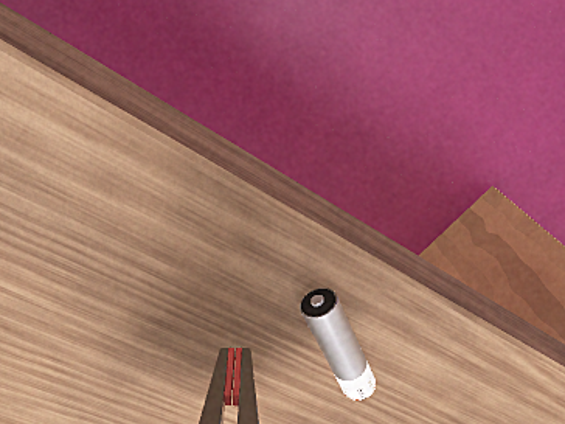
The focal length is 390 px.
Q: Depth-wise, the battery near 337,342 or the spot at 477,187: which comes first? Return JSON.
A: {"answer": "battery near 337,342"}
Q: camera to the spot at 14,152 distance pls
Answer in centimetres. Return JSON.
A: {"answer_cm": 11.4}
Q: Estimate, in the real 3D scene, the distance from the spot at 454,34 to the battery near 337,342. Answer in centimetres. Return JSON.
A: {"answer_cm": 75.9}
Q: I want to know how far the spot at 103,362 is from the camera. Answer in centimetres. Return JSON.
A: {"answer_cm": 16.2}
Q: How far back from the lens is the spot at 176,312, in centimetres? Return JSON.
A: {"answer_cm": 15.0}
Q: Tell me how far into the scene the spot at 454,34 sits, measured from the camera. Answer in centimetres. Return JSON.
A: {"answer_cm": 73.9}
